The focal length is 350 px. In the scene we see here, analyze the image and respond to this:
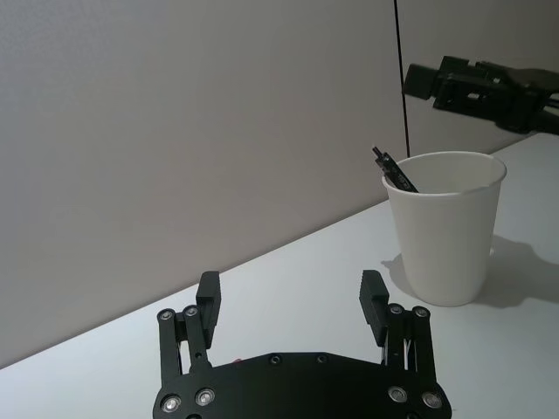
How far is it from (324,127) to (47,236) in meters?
0.324

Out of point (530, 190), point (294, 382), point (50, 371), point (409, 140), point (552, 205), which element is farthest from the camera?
point (409, 140)

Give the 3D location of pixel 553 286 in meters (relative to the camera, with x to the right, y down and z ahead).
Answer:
(0.228, 0.063, 0.282)

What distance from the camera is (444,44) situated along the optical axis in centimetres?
45.5

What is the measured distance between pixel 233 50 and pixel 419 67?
207 millimetres

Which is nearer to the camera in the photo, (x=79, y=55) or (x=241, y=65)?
(x=79, y=55)

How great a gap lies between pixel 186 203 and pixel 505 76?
1.006 feet

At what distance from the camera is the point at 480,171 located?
0.278 metres

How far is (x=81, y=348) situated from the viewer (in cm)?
35.2

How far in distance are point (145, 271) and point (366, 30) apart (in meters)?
0.381

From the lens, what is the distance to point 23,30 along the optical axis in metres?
0.280

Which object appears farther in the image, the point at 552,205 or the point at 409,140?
the point at 409,140

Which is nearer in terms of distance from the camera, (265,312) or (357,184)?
(265,312)

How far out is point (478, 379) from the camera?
228 mm

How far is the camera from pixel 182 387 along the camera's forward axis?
0.106 meters

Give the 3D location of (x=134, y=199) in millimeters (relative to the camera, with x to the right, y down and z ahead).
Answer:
(-151, -12, 358)

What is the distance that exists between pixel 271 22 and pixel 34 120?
24.6 cm

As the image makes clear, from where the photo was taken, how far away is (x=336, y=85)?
412 millimetres

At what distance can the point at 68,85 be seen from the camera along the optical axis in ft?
0.996

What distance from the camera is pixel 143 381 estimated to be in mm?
296

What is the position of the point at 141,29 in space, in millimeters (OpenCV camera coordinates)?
(-125, -167, 313)

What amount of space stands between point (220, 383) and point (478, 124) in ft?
1.861

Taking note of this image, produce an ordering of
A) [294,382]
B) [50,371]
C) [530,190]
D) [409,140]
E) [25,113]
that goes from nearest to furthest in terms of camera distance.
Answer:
[294,382]
[25,113]
[50,371]
[530,190]
[409,140]
